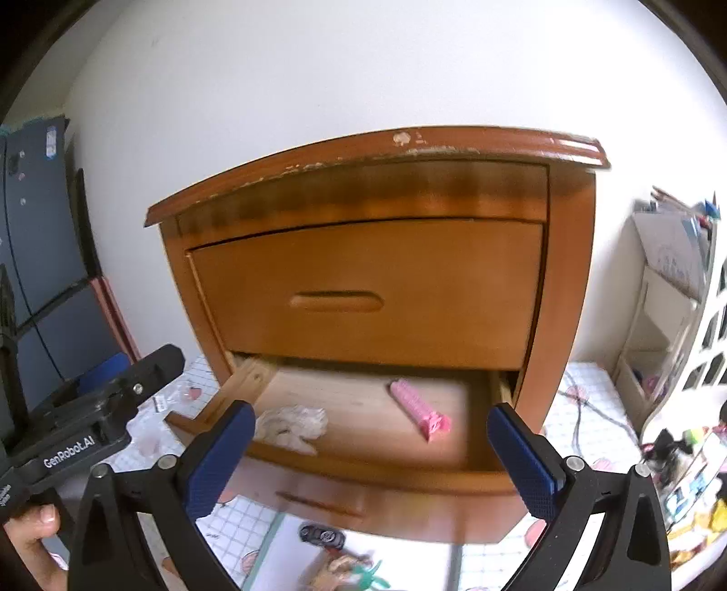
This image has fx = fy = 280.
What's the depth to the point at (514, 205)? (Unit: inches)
around 7.4in

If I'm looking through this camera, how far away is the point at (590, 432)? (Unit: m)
around 0.434m

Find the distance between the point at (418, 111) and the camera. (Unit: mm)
around 428mm

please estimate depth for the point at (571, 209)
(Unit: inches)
around 6.7in

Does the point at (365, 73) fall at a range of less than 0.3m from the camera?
no

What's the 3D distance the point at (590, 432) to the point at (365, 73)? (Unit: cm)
around 89.1cm

